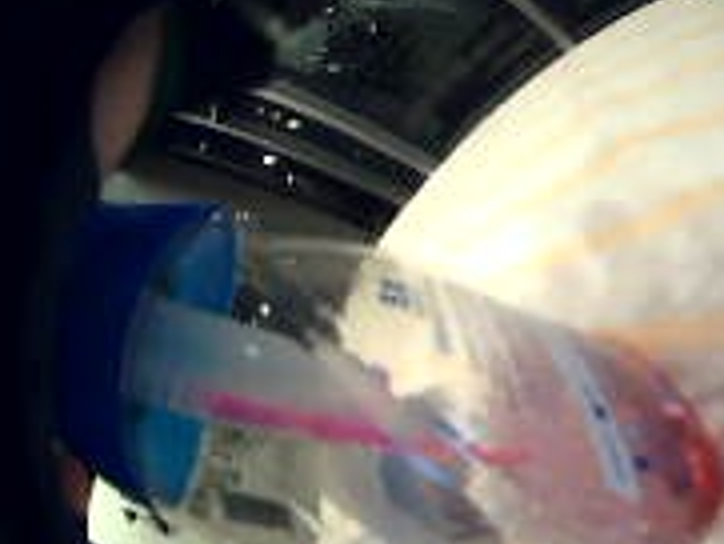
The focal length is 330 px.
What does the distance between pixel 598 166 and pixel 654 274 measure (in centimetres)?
10.4

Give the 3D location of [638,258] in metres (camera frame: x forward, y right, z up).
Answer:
(0.125, 0.137, 0.013)

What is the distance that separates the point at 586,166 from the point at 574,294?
0.10 meters

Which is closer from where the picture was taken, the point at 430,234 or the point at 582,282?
the point at 582,282

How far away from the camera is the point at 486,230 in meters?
0.31

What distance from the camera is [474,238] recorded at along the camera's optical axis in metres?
0.33

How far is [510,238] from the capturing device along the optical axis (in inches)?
10.23

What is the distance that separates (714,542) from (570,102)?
0.35 metres

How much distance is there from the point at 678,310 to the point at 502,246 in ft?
0.59

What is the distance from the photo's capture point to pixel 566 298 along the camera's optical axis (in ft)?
0.55

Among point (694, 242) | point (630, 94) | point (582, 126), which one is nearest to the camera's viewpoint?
point (694, 242)

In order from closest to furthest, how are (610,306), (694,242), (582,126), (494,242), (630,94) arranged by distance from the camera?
(694,242), (610,306), (630,94), (582,126), (494,242)

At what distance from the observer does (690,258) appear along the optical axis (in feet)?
0.31

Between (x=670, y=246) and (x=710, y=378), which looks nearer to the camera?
(x=710, y=378)

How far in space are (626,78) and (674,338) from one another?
22.8 cm

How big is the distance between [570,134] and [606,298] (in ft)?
0.56

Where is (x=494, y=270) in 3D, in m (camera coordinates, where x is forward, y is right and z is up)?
(0.270, 0.113, 0.003)

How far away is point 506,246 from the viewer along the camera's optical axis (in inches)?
10.30

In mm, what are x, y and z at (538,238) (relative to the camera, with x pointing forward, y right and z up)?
(219, 127, 29)

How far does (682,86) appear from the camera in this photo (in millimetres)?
126

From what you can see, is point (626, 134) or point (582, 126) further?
point (582, 126)

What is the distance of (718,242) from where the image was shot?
83mm

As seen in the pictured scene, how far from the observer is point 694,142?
0.356ft
